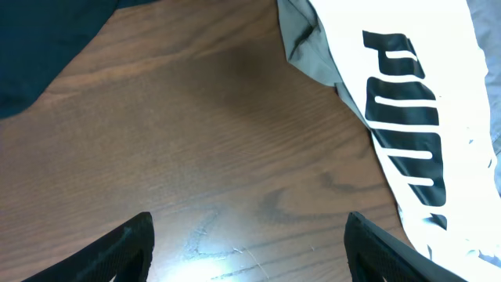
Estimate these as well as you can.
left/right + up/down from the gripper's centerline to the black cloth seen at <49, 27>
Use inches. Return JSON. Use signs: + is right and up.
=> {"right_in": -9.4, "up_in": 2.7}
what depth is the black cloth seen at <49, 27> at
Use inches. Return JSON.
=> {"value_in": 11.9}
